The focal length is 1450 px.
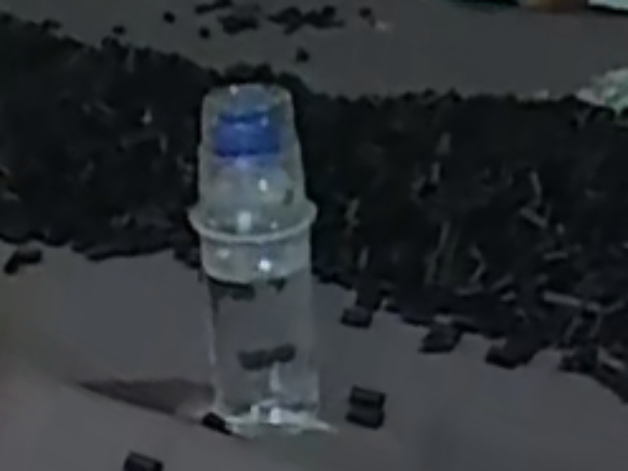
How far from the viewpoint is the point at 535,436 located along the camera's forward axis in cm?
78.7

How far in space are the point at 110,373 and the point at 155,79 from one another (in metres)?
0.369

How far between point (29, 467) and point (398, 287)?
31.1 centimetres

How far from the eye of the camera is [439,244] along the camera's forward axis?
95.3 centimetres

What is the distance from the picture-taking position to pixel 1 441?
731 mm

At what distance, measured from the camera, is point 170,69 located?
3.995 feet

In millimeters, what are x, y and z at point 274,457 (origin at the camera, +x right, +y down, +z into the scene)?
(-21, 116, 756)

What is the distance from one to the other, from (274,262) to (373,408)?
109mm

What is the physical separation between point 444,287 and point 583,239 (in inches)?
3.65

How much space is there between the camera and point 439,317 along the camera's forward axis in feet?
2.967

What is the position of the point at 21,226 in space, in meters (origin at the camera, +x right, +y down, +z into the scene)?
(-0.214, -0.006, 1.051)

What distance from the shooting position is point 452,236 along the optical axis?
95.6 centimetres

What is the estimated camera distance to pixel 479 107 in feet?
3.486

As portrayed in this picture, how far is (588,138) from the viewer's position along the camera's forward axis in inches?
38.76

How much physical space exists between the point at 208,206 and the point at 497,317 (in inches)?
9.22

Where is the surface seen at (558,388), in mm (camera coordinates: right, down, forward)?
(139, 87, 828)

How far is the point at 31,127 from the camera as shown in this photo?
1.155 meters

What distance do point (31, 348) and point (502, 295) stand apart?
0.302 meters
